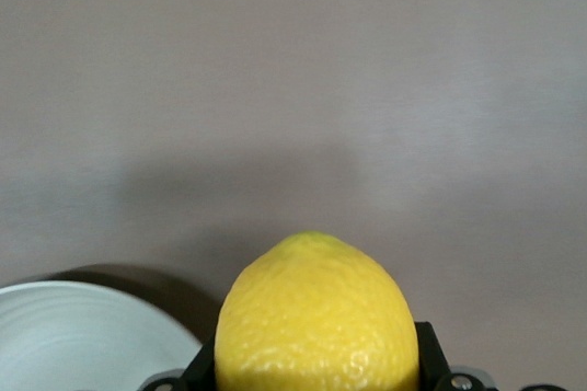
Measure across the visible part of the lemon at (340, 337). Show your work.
Actual span ≈ 5.9 cm
Edge pixels: (216, 337), (415, 337)
Span in pixels = 415 - 216 = 199 px
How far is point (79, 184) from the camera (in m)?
0.248
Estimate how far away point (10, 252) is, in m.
0.250
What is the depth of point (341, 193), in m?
0.256
